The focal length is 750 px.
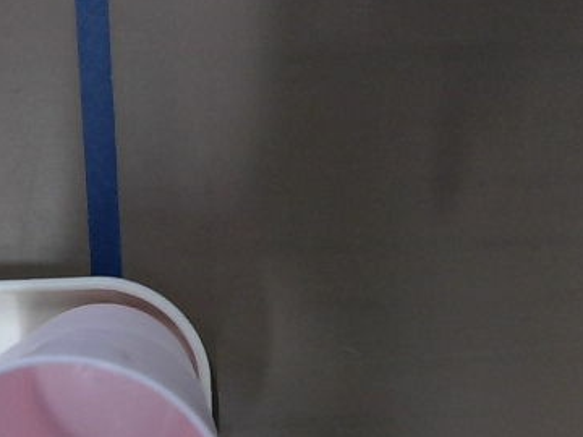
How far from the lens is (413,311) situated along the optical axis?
251mm

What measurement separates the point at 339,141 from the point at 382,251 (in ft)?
0.13

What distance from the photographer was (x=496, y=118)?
0.24m

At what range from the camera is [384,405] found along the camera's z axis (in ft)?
0.84

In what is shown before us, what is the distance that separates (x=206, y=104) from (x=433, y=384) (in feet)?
0.39

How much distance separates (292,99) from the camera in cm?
23.5

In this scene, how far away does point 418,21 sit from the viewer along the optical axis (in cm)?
23.7

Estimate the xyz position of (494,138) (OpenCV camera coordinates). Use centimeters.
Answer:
(6.3, -2.5, 24.5)

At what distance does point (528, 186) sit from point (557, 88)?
0.03 metres

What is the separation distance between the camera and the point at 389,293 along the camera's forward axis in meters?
0.25

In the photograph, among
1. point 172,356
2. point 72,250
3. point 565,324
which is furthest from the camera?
point 565,324

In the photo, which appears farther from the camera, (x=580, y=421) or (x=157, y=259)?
(x=580, y=421)

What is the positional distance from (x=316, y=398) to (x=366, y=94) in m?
0.10

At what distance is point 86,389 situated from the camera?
23.8cm

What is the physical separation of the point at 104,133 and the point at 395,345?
0.12 metres

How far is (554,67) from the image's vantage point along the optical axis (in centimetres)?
24.4

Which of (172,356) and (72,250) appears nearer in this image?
(172,356)

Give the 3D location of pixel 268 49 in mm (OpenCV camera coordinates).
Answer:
(-7, -52, 232)

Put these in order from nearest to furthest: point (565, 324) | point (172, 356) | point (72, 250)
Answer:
point (172, 356), point (72, 250), point (565, 324)

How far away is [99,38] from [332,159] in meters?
0.08

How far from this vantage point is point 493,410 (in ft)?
0.85

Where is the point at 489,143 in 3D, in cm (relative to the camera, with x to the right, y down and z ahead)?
(6.2, -2.3, 24.6)
